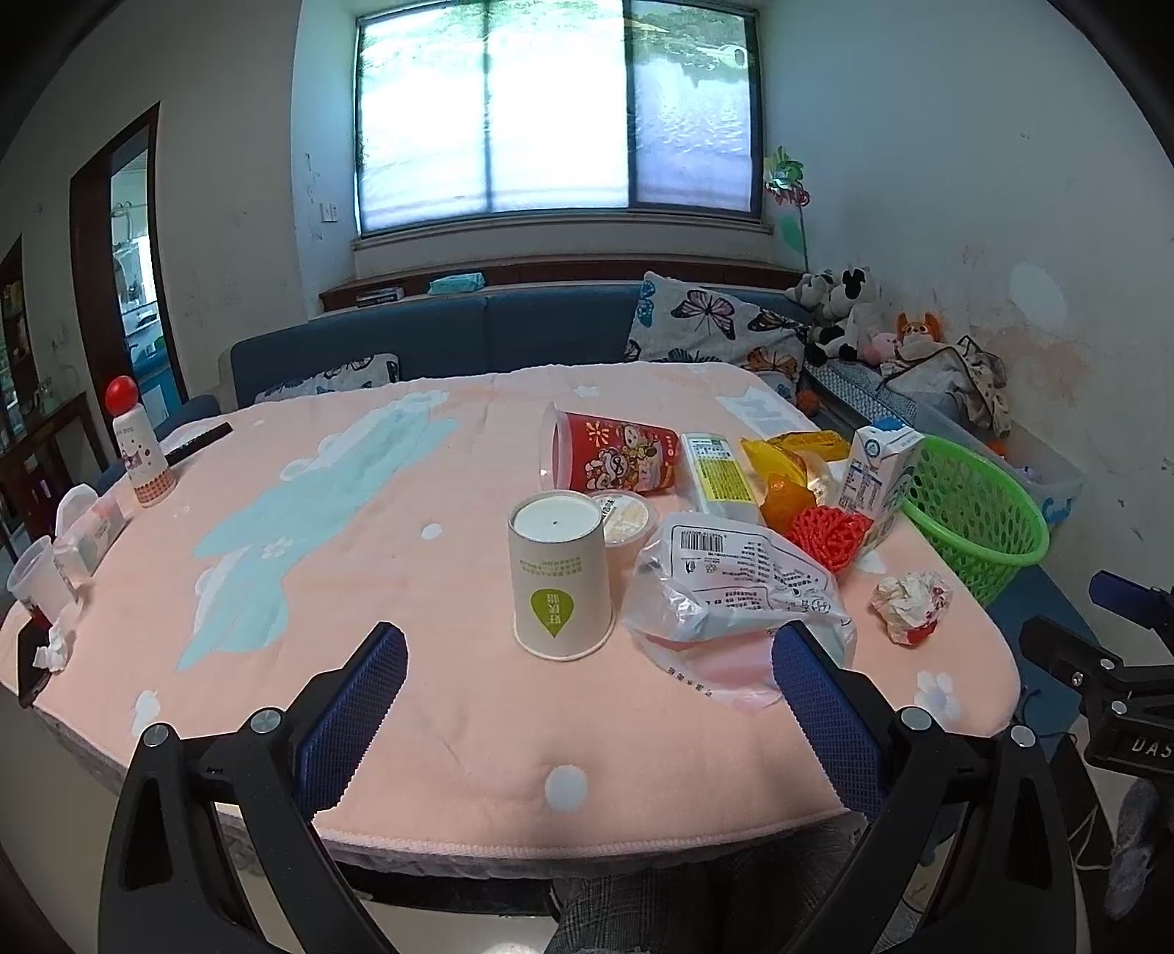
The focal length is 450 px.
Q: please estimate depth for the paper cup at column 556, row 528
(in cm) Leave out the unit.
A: 24.4
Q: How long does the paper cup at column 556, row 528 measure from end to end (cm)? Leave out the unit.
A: 10.4
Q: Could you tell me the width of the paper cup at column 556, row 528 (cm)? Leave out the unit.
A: 5.4
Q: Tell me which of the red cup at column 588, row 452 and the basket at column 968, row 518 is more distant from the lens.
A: basket
